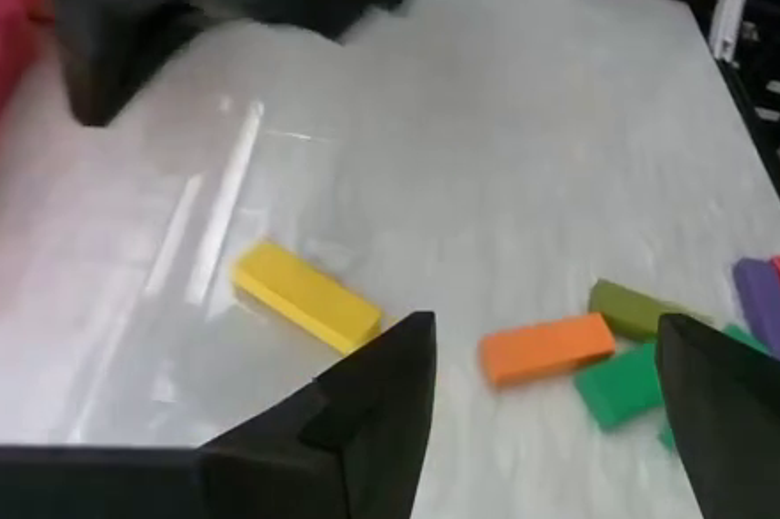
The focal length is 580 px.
If this shot were printed on clear film and looked at from the front, would the orange bar at (546, 349) appear on the right or left of the yellow bar at (305, 296)? Answer: right
After rotating this photo by 180 degrees, is the yellow bar at (305, 296) to the right or left of the orange bar at (546, 349)? Answer: right
